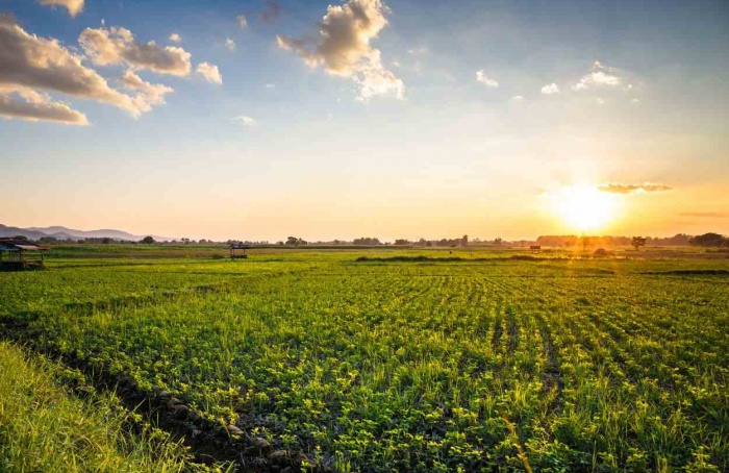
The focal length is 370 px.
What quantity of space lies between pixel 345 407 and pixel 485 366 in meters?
4.76

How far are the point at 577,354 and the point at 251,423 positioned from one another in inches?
380

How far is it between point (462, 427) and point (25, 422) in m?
7.32

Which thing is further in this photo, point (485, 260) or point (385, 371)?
point (485, 260)

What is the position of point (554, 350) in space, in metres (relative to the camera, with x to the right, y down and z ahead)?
(6.25, 3.75, 12.26)

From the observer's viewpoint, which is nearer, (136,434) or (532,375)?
(136,434)

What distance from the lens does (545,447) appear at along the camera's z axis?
6.16m

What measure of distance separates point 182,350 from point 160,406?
149 inches

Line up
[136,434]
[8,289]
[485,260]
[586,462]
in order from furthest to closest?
[485,260] > [8,289] > [136,434] > [586,462]

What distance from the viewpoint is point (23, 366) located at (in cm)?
941

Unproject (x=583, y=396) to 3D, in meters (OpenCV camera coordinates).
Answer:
(4.90, 3.57, 8.32)

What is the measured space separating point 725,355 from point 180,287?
94.9ft

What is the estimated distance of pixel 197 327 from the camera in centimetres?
1471

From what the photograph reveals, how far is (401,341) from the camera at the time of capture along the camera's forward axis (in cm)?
1267

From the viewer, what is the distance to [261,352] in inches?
459

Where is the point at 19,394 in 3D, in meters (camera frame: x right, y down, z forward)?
(-6.51, 2.97, 7.02)

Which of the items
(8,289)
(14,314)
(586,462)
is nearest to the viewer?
(586,462)

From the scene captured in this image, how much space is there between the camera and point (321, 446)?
22.0 feet

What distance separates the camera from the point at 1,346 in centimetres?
1139

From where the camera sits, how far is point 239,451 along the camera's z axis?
6.67m

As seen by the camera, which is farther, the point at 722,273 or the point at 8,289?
the point at 722,273

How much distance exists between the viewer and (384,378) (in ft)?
31.0

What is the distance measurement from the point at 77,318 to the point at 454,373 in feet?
54.9
